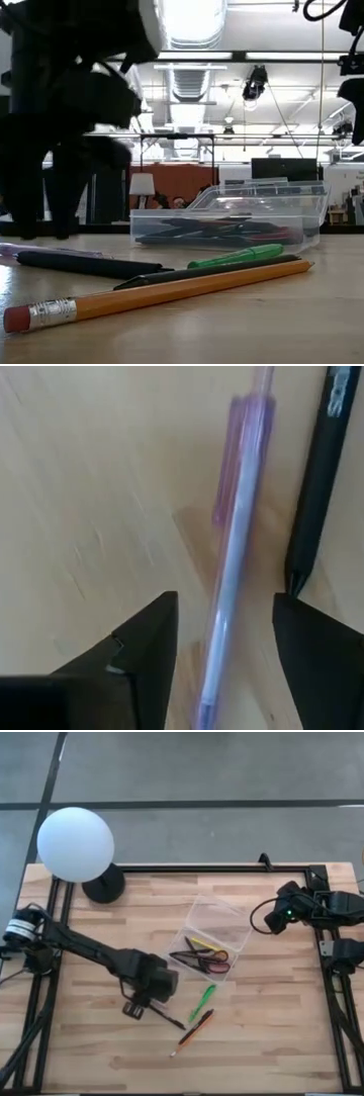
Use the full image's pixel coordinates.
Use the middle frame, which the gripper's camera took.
Prompt: how much do we shift the wrist sideways to center the fingers on the black pen at 323,473
I need it in centimeters. Just the number. Positive means right.
Response: 3.5

Prompt: Before grasping, in my camera's picture, do I need to go up or down to point straight at the black pen at 323,473?
Response: up

Prompt: By how much should the gripper move forward to bring its tips level with the black pen at 323,473? I need it in centimeters. Just the number.
Response: 2.3

